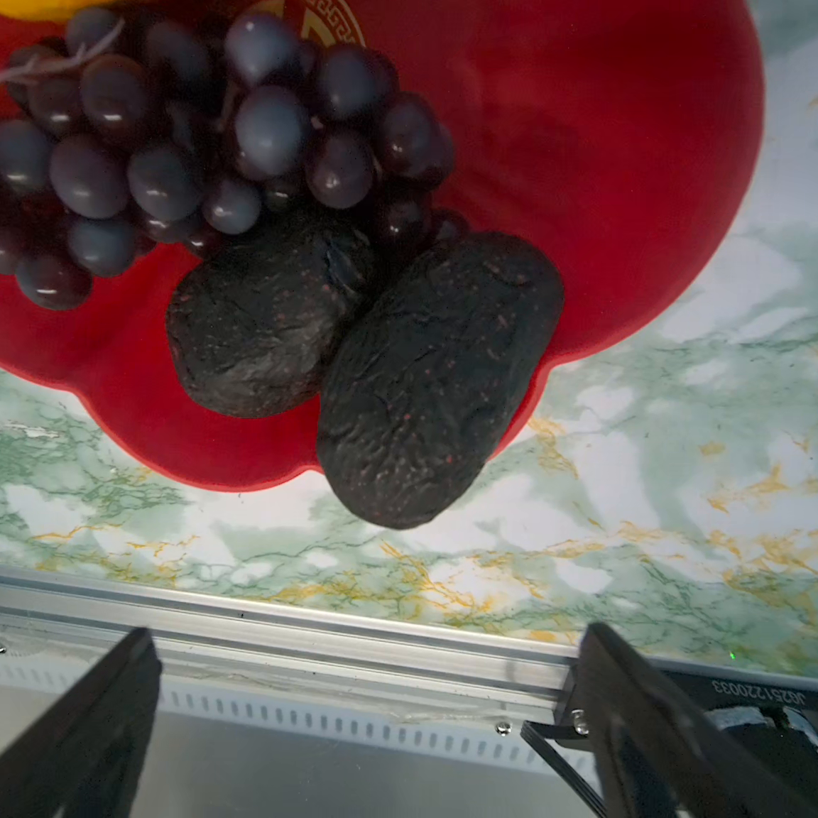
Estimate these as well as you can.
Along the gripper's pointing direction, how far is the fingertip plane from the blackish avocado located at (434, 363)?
47 millimetres
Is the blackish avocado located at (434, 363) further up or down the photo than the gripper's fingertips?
Up
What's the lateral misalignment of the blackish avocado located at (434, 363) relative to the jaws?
Right by 19 millimetres
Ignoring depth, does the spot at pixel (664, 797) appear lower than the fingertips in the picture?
Yes
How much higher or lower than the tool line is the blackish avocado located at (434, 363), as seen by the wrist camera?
Up by 38 millimetres
